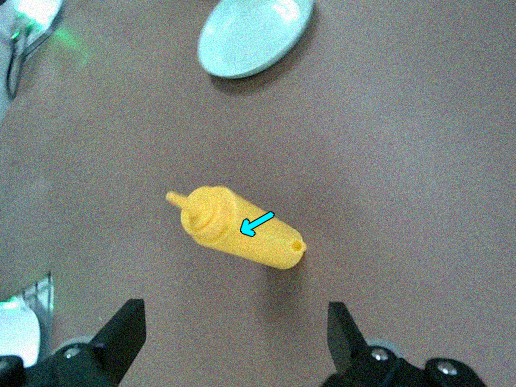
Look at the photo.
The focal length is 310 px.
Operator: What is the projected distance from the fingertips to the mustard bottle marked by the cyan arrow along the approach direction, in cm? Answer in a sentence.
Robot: To be level with the mustard bottle marked by the cyan arrow, the gripper must still advance 7.5 cm.
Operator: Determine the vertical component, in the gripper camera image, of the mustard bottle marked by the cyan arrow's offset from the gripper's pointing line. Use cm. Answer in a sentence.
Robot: In the gripper frame, the mustard bottle marked by the cyan arrow's up/down displacement from the approach line is 2.5 cm up.
